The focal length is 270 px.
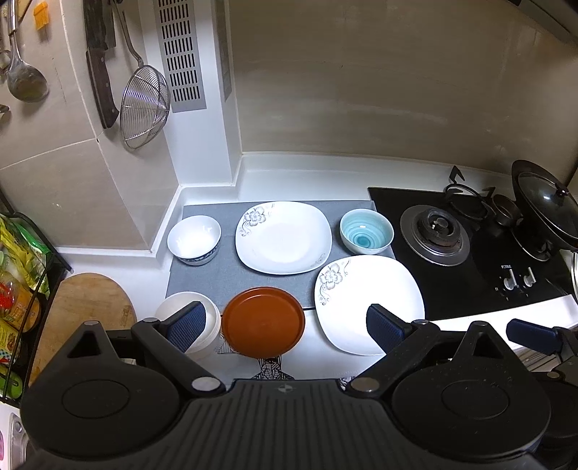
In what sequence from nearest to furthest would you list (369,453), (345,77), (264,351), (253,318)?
(369,453) < (264,351) < (253,318) < (345,77)

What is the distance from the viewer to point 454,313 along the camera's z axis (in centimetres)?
47.7

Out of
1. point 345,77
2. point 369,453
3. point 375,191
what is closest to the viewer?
point 369,453

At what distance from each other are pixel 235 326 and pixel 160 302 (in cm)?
16.8

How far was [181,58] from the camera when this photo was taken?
1.356 feet

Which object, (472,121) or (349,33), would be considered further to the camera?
(472,121)

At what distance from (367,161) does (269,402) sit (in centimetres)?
78.7

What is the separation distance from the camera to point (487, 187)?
2.301ft

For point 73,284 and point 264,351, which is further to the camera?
point 73,284

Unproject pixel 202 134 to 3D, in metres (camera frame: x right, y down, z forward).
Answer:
(-0.191, -0.238, 0.554)

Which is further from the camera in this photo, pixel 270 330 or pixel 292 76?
pixel 292 76

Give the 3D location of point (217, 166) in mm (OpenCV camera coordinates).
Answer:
(-169, -181, 623)

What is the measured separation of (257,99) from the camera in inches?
24.77

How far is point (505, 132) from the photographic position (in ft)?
2.048

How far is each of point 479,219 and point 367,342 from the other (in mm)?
524

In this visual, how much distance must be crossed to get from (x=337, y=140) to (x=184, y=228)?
0.475m

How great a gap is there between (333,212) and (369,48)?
1.410 feet

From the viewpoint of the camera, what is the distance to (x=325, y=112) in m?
0.656

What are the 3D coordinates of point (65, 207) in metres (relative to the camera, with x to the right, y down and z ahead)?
(-0.450, -0.067, 0.407)

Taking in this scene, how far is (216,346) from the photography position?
437mm

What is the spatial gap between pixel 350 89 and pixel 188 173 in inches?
18.29

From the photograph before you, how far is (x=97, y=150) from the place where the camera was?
1.062 feet

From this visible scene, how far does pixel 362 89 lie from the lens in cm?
59.8
